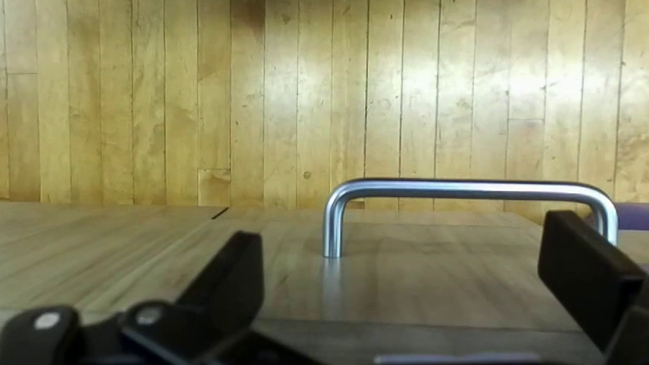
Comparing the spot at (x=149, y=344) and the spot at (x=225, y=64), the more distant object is the spot at (x=225, y=64).
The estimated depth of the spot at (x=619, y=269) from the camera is 5 inches.
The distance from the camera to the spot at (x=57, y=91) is 36 inches.
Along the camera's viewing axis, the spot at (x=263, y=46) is 36 inches out.
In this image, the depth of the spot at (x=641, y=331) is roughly 4 inches.
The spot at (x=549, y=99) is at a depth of 35 inches.
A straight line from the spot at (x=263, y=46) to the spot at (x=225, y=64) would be 3 inches long.
